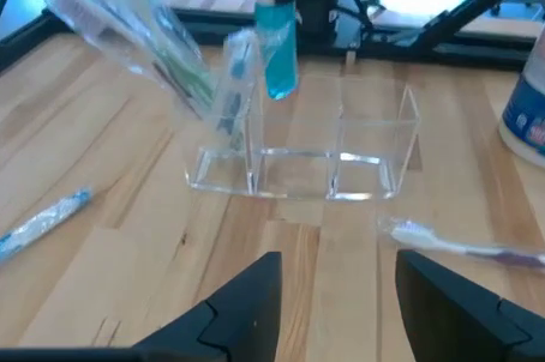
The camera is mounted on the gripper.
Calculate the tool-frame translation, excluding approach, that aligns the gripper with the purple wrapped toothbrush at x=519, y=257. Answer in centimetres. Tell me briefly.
The gripper should go 14.4cm right and 8.5cm down.
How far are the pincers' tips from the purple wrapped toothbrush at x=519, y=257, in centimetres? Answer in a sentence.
The Euclidean distance from the gripper fingertips to the purple wrapped toothbrush at x=519, y=257 is 22.7cm.
